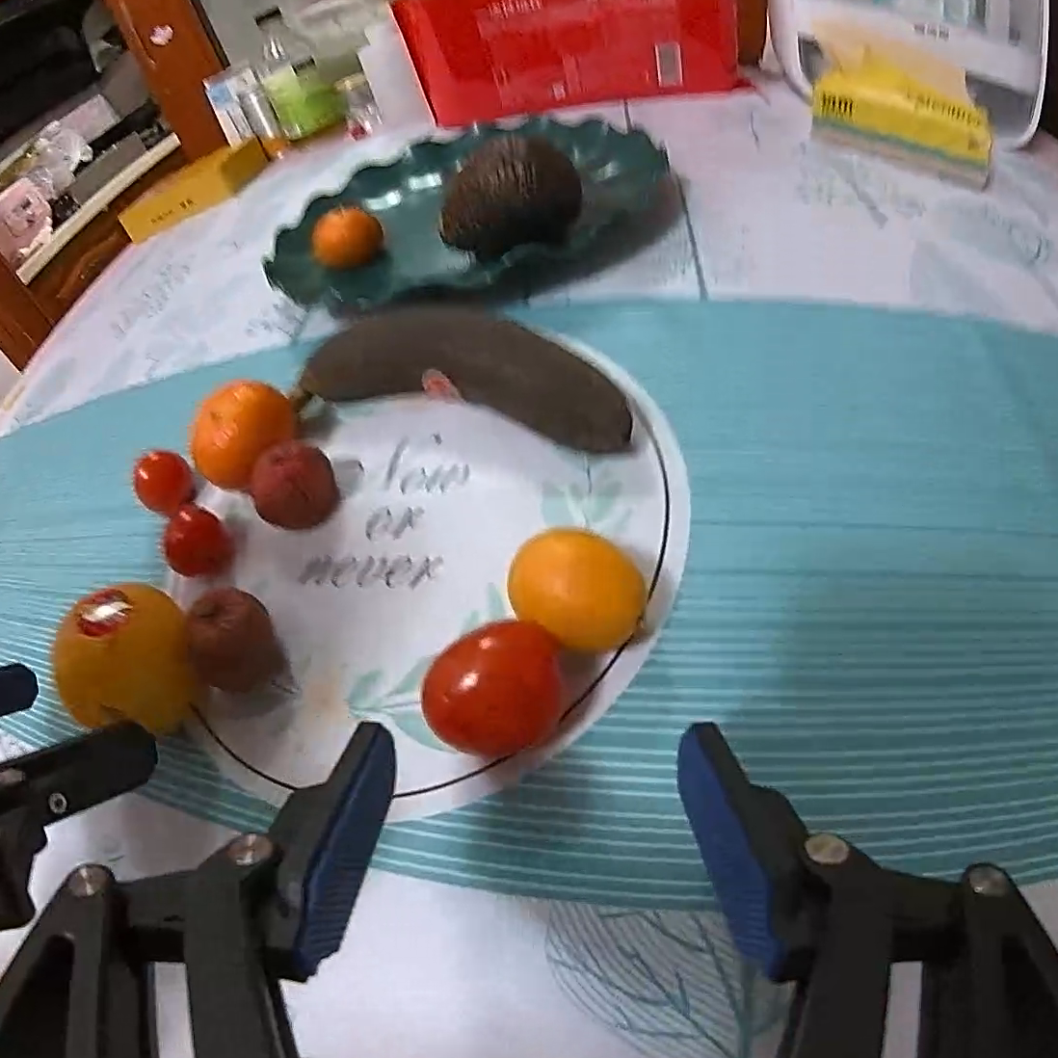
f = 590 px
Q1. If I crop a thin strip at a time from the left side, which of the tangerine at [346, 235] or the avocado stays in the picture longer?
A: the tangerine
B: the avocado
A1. B: the avocado

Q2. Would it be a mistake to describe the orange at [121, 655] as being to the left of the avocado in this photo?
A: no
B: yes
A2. A: no

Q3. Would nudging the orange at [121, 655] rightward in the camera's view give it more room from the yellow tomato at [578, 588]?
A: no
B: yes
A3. A: no

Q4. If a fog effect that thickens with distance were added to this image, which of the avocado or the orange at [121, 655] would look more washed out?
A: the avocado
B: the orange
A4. A: the avocado

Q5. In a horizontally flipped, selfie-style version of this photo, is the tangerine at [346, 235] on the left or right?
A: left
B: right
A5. B: right

